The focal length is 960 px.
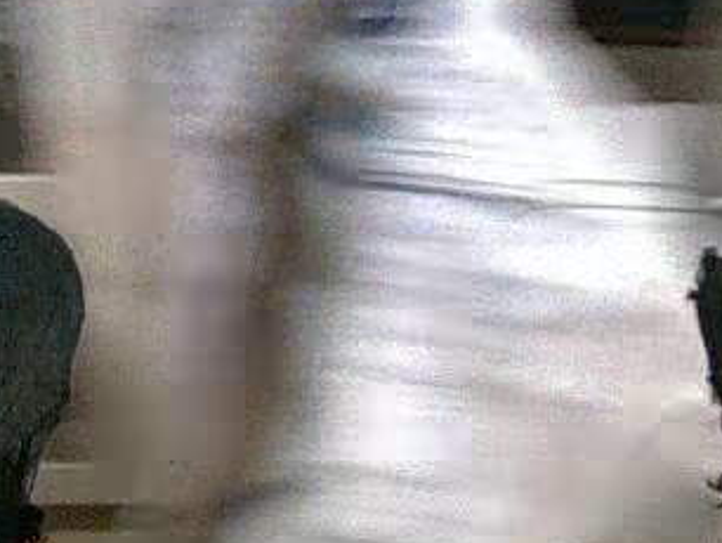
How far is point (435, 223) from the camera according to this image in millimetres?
249

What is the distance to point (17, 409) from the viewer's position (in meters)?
0.079

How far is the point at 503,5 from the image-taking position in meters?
0.243

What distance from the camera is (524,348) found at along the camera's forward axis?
242 millimetres

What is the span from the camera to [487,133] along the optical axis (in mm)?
242

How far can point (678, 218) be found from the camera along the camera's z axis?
231 mm

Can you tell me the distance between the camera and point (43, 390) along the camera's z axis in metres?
0.086
